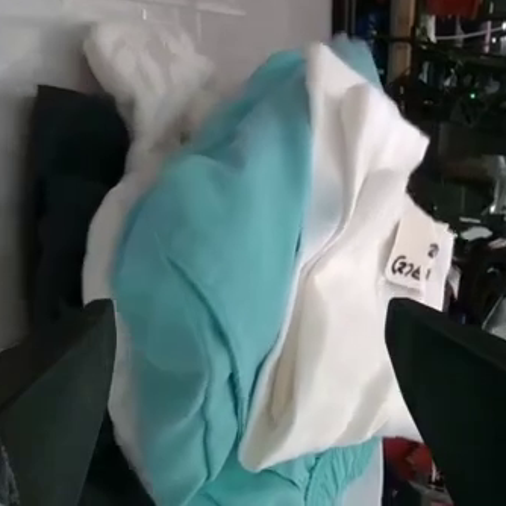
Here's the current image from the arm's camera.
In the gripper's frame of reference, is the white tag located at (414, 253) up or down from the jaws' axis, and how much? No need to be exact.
Go 4 cm down.
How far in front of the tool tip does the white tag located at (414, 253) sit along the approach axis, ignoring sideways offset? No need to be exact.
About 15 cm.
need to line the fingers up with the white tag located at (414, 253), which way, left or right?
That's right.
